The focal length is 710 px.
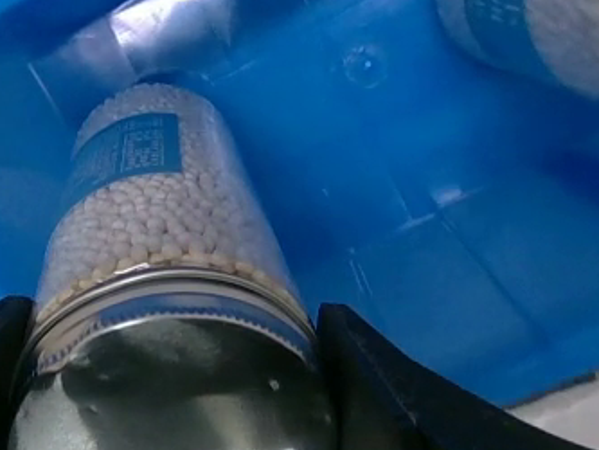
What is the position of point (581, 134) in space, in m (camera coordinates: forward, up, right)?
(0.274, 0.033, 0.102)

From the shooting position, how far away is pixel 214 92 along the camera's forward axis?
0.860 ft

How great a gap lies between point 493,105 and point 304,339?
0.579ft

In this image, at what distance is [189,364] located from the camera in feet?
0.35

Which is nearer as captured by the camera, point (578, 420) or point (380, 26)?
point (380, 26)

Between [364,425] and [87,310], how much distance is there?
0.154 feet

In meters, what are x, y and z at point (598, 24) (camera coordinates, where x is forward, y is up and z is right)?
(0.141, 0.037, 0.055)

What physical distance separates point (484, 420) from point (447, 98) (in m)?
0.20

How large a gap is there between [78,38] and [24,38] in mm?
52

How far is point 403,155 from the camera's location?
274 millimetres

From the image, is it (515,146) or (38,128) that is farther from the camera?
(515,146)

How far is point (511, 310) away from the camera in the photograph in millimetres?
202

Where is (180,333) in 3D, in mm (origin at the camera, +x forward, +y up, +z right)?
(106, -17, -18)

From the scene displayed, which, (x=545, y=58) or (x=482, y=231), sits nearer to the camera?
(x=545, y=58)

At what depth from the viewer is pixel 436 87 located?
10.51 inches

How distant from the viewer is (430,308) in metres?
0.22

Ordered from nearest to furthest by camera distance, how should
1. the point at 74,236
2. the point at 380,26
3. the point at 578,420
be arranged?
1. the point at 74,236
2. the point at 380,26
3. the point at 578,420

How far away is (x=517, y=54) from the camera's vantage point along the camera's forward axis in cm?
19.2

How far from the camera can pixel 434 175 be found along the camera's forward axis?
0.28 metres

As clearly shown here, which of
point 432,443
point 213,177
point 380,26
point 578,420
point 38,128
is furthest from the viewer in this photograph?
point 578,420

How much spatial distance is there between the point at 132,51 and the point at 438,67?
0.11m

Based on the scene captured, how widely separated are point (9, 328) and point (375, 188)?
0.579 feet

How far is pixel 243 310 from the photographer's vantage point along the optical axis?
4.44 inches
